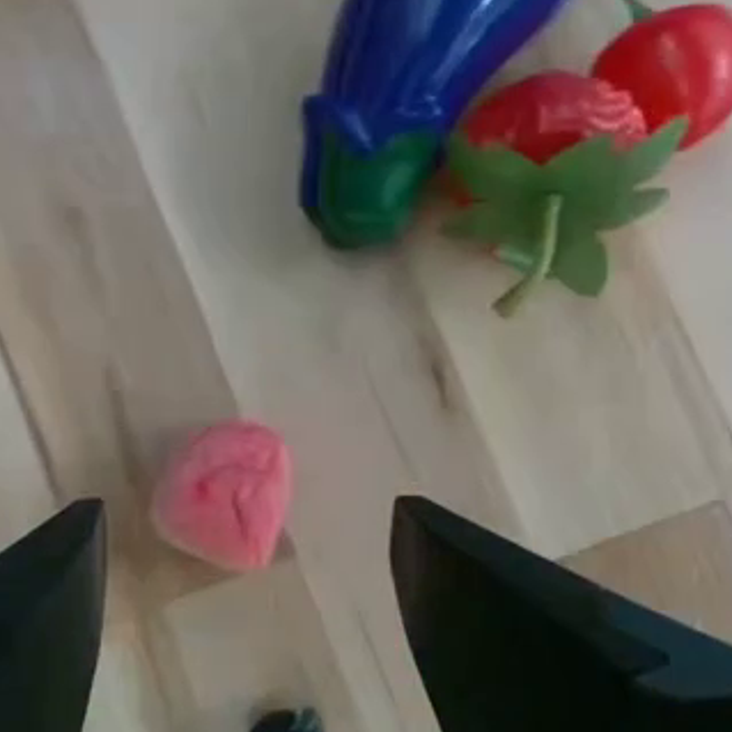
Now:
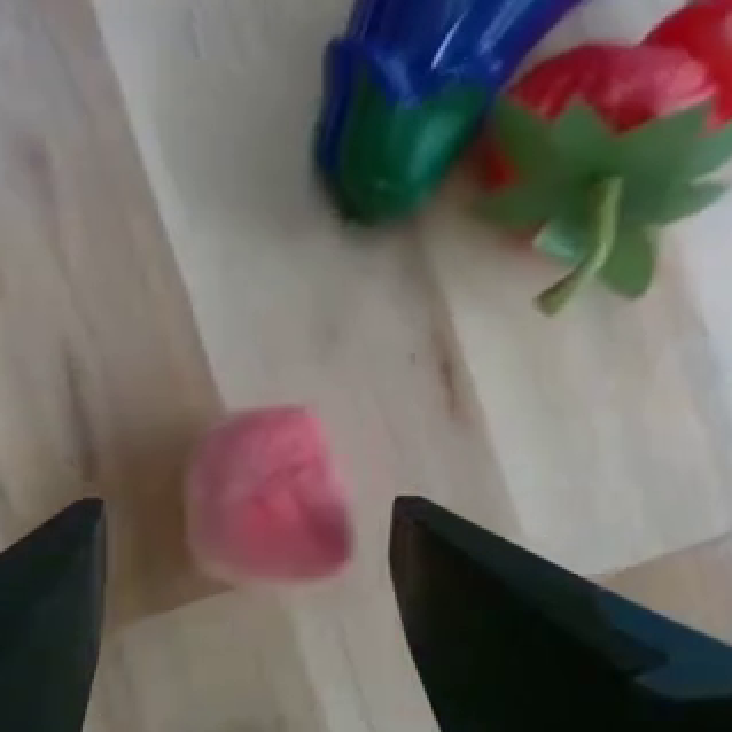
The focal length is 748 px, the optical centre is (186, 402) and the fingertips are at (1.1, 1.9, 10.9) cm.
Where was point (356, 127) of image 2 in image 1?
[329, 172]
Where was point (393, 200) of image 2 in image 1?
[372, 230]
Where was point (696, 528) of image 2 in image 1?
[682, 499]
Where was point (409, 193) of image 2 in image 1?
[388, 222]
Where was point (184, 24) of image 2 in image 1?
[191, 102]
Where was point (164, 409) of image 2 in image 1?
[191, 418]
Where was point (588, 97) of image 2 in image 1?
[521, 131]
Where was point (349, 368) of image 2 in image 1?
[350, 374]
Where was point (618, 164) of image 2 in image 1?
[554, 184]
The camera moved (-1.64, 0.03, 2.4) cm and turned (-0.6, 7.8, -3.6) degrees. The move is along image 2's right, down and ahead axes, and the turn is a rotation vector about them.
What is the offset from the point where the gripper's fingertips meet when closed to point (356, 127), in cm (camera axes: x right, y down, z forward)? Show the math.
In image 1: (329, 172)
Lens distortion: small
With the camera's turn undone = (329, 172) rotated by (0.6, -7.8, 3.6) degrees = (240, 174)
Shift in x = 240 - 356 = -116 px
Pixels from centre = 240 - 186 = 54 px
Depth = (focal length * move right - pixels from centre * move ahead) / shift = (748 * (-1.64) - 54 * 2.4) / (-116) = (-1226.72 - 129.6) / (-116) = -1356.32 / (-116) = 11.7 cm
Right of the camera = (x - centre x) * depth / focal length = (356 - 186) * 11.7 / 748 = 2.7 cm
Down from the camera = (y - centre y) * depth / focal length = (127 - 402) * 11.7 / 748 = -4.3 cm
Offset = (right, down, depth) - fingertips = (2.7, -4.3, 11.7) - (1.1, 1.9, 10.9) = (1.6, -6.2, 0.8) cm
Would closing now pinch that exact spot? no
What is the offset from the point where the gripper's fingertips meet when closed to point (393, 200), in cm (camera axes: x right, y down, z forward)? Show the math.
In image 1: (372, 230)
Lens distortion: small
With the camera's turn undone = (372, 230) rotated by (0.6, -7.8, 3.6) degrees = (277, 235)
Shift in x = 277 - 393 = -116 px
Pixels from centre = 277 - 186 = 91 px
Depth = (focal length * move right - pixels from centre * move ahead) / shift = (748 * (-1.64) - 91 * 2.4) / (-116) = (-1226.72 - 218.4) / (-116) = -1445.12 / (-116) = 12.5 cm
Right of the camera = (x - centre x) * depth / focal length = (393 - 186) * 12.5 / 748 = 3.5 cm
Down from the camera = (y - centre y) * depth / focal length = (200 - 402) * 12.5 / 748 = -3.4 cm
Offset = (right, down, depth) - fingertips = (3.5, -3.4, 12.5) - (1.1, 1.9, 10.9) = (2.4, -5.3, 1.6) cm
Would closing now pinch that exact spot? no
